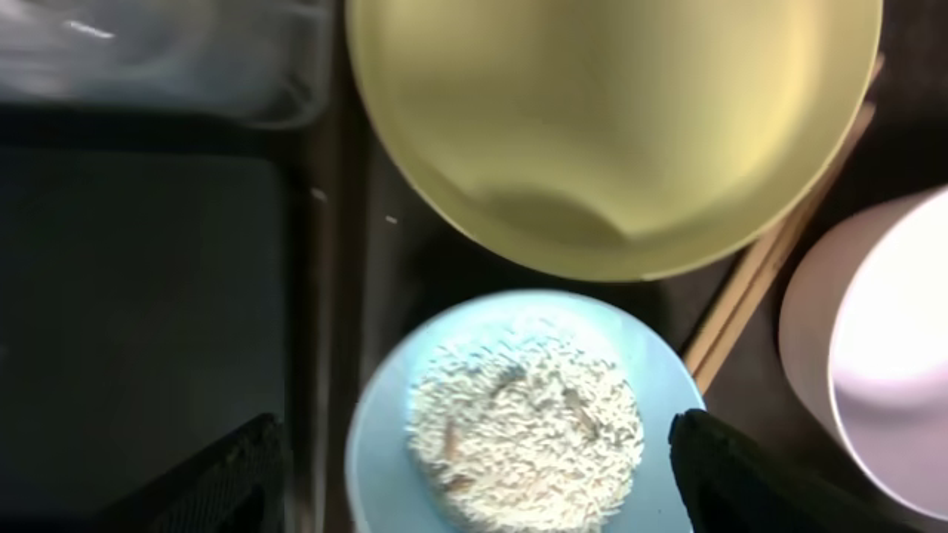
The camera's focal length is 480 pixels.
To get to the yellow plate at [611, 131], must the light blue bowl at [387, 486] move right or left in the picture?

right

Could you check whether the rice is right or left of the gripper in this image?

right

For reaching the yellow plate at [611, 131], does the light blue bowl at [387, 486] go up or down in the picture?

up

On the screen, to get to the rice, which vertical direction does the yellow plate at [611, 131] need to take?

down

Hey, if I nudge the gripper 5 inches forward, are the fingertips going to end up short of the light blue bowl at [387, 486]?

nope

